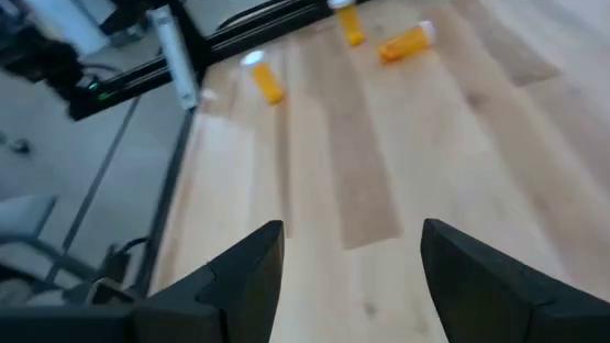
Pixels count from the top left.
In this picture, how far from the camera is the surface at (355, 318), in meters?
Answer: approximately 0.238 m
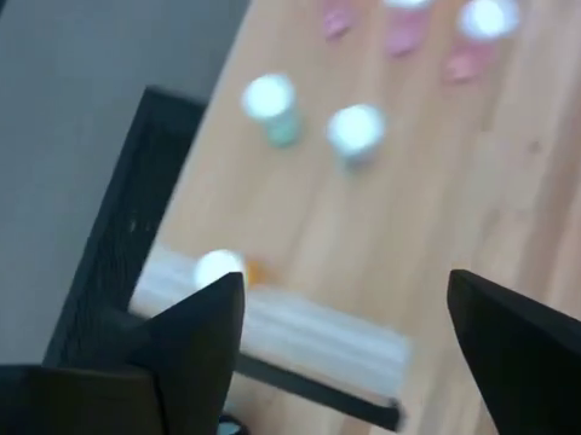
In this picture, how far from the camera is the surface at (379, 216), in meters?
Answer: approximately 0.274 m
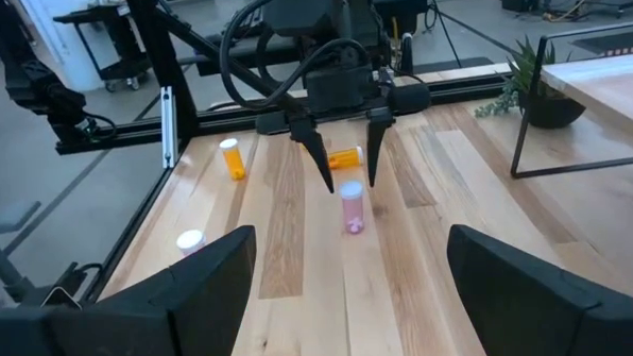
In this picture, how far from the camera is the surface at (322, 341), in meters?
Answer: approximately 0.304 m
